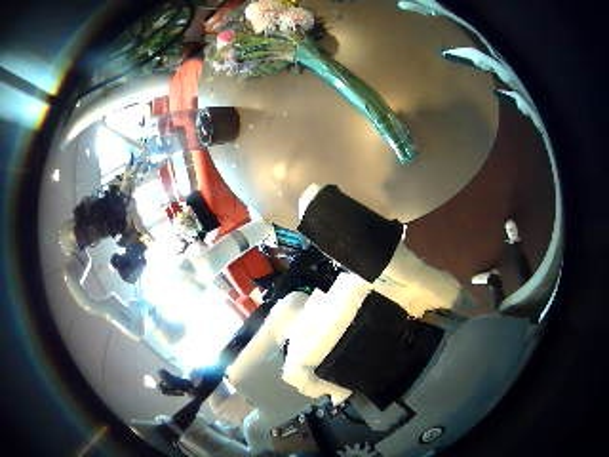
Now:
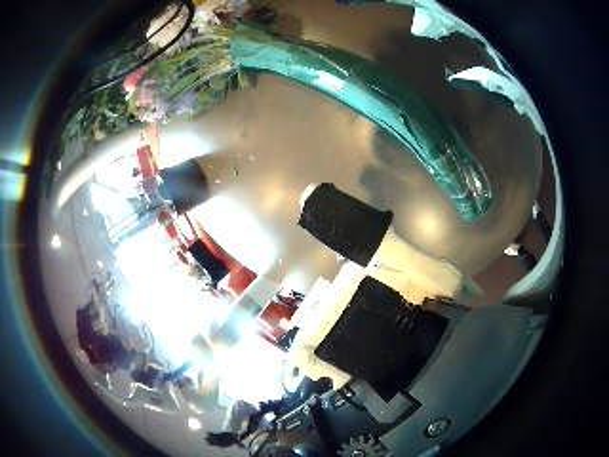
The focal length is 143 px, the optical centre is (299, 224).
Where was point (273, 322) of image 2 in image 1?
[246, 289]
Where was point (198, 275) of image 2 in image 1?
[189, 225]
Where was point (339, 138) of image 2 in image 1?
[337, 112]
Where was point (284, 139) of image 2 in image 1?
[307, 107]
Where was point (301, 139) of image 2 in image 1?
[317, 109]
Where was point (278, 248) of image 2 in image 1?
[281, 182]
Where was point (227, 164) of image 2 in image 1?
[262, 116]
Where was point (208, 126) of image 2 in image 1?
[255, 88]
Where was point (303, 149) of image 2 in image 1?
[316, 115]
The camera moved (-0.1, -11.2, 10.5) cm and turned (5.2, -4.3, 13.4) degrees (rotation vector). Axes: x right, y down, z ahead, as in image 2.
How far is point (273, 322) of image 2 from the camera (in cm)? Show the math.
In image 1: (246, 289)
Lens distortion: too large to triangulate
Depth by eye ≈ 171.1 cm
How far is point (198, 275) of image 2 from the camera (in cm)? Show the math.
In image 1: (189, 225)
Lens distortion: too large to triangulate
Depth by eye ≈ 107.6 cm
